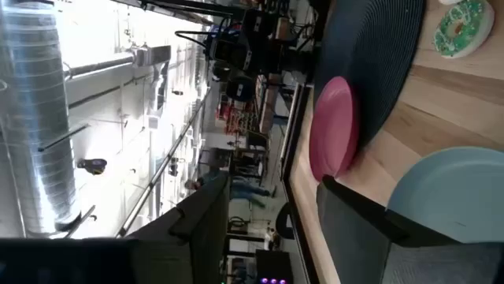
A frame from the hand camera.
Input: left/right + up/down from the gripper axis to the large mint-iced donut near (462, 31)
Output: Right 6.8 in; up 2.9 in.
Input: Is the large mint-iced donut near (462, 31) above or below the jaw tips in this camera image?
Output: Above.
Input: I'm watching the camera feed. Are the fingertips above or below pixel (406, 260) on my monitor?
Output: Above.
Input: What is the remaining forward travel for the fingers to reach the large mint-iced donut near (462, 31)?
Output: Approximately 5.8 in.
